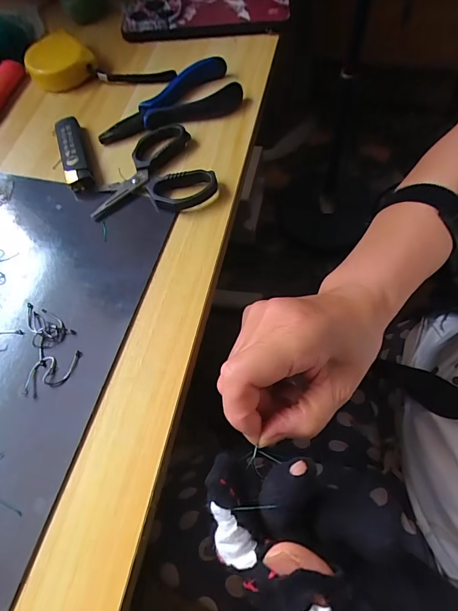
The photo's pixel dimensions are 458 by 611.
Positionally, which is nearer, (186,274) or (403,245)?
(186,274)

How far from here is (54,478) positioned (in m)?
0.20

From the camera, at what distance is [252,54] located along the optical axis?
1.272 ft

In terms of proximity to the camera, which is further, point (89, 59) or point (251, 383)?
point (89, 59)

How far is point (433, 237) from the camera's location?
0.941ft

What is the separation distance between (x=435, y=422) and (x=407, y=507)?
0.335 ft

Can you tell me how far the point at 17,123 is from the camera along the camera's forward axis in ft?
1.09

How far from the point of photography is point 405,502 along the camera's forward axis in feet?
1.23

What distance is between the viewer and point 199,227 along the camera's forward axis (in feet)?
0.87

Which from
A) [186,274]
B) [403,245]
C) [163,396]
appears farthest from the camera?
[403,245]

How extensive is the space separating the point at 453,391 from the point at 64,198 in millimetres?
365

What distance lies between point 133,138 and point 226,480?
264 millimetres

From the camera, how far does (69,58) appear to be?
0.35 meters

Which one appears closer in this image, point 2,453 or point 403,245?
point 2,453

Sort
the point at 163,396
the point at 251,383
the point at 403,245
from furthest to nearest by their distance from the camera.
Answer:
the point at 403,245, the point at 163,396, the point at 251,383

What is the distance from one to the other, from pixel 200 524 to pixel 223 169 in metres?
0.33

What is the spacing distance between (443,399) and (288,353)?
0.734ft

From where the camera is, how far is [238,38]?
1.187ft

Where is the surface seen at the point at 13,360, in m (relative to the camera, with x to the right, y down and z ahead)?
(-0.132, 0.033, 0.231)

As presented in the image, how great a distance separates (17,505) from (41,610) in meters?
0.05

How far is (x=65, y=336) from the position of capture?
0.772ft

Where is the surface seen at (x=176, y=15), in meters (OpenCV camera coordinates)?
(-0.051, -0.282, 0.365)

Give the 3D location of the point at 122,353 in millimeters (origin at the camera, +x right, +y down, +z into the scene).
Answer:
(-65, 29, 230)
